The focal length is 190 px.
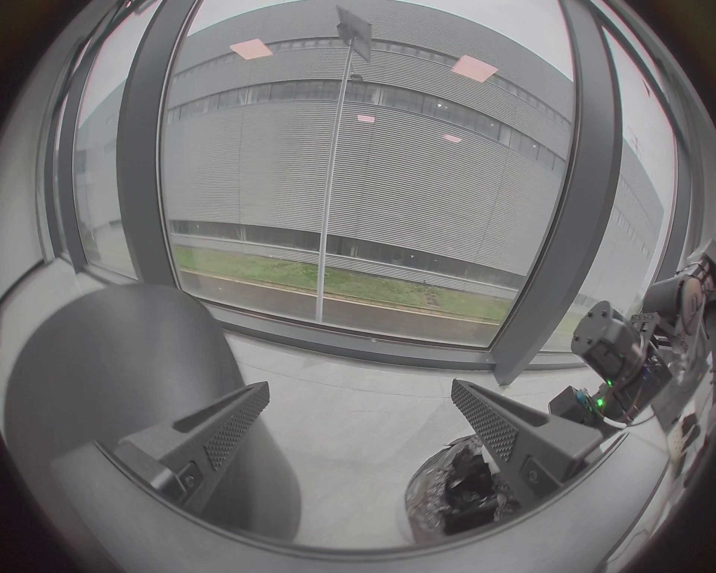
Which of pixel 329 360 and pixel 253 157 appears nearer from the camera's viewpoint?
pixel 253 157

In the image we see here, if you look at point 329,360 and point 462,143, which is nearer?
point 462,143

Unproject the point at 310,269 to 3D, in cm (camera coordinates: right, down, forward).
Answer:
(-15.1, -5.8, 59.7)

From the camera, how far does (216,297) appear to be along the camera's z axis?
681 millimetres

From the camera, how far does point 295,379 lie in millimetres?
543

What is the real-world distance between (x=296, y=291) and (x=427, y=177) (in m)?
0.525

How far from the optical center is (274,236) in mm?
543

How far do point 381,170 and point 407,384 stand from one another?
0.636 metres

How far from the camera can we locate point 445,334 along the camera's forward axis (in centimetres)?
68.8

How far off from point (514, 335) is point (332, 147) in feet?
2.618

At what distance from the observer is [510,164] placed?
378 mm

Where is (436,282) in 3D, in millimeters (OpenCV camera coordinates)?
(248, -17, 585)

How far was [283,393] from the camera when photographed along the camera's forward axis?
1.634 ft

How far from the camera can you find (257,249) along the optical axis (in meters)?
0.568

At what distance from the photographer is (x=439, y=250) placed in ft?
1.737

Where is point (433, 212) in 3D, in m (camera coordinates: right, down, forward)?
(0.202, -0.202, 0.477)

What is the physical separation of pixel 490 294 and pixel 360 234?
0.482 metres

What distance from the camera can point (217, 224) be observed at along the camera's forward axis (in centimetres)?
52.5

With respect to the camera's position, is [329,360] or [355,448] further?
[329,360]

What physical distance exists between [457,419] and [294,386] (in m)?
0.513

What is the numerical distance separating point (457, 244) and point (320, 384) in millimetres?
582
